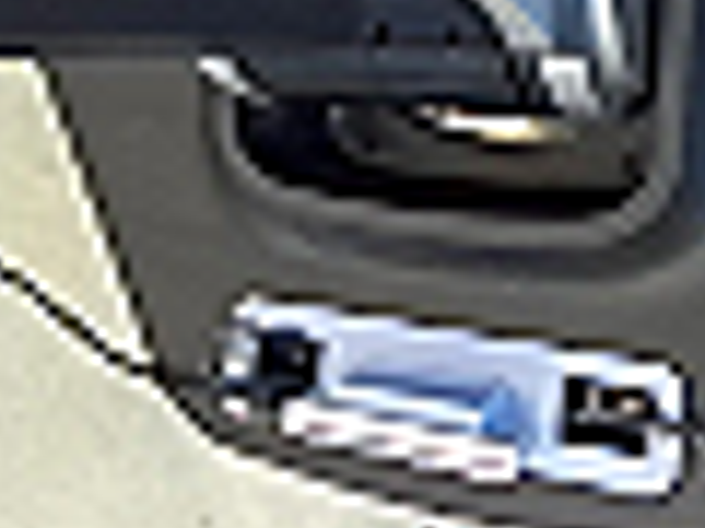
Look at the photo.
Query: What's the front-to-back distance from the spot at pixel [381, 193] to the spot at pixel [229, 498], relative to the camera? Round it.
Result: 0.57 m
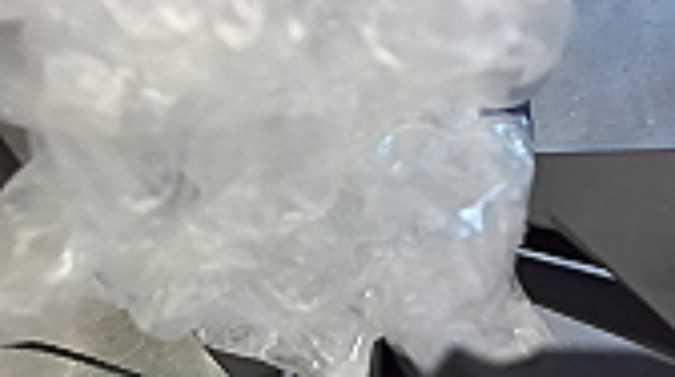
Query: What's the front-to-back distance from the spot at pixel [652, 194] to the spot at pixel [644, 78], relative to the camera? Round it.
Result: 0.78 m
